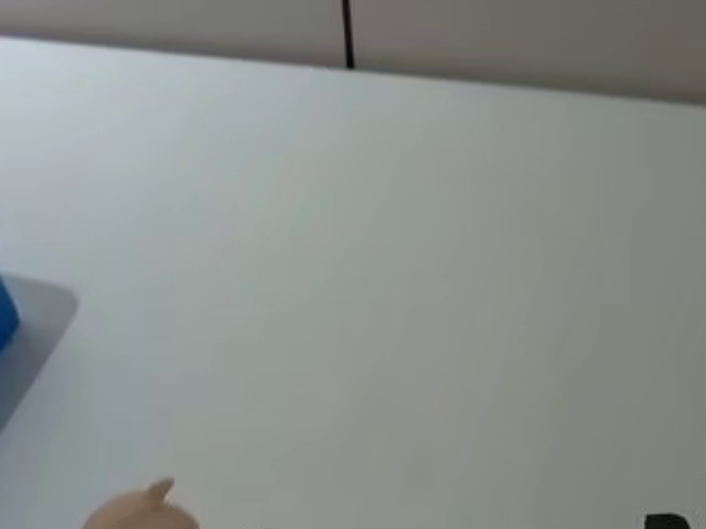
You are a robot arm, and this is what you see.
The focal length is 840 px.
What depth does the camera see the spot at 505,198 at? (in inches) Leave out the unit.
15.2
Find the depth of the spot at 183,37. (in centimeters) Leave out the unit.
50.5
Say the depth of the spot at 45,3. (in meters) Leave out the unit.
0.516
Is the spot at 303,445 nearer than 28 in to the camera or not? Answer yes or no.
Yes
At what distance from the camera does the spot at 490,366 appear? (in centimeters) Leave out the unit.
32.1
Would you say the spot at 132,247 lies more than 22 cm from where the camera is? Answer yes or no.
Yes
